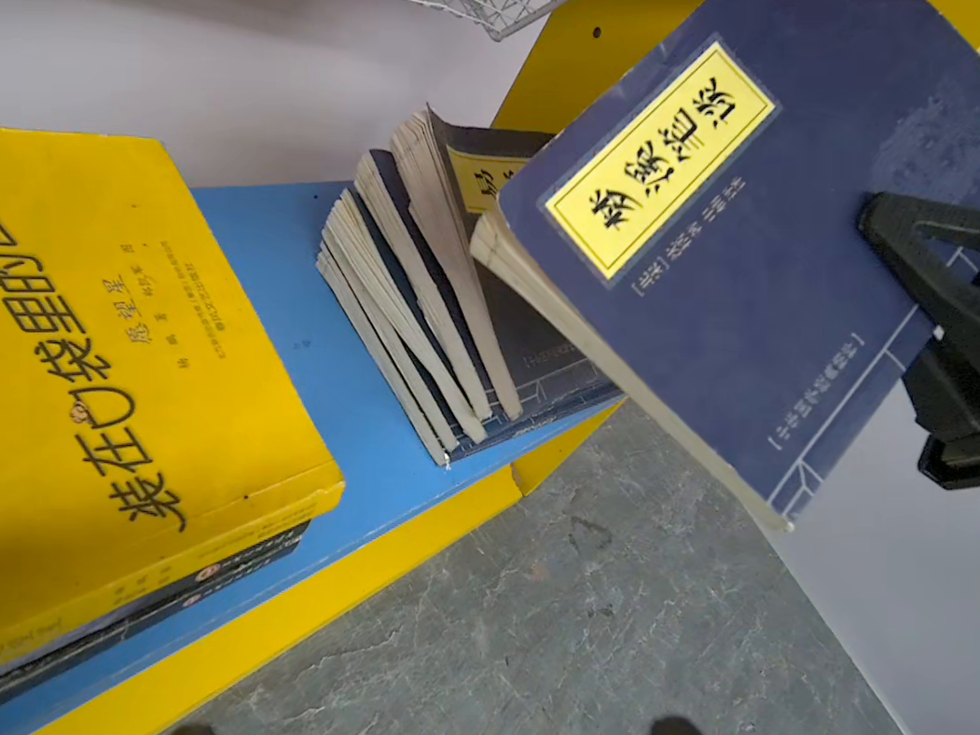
If this photo were printed and then turned round through a half circle, which side would the book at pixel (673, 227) be on, right or left?
1: right 2: left
2

Pulling the book to centre it in the picture: is the trailing edge its left or right side?
1: right 2: left
1

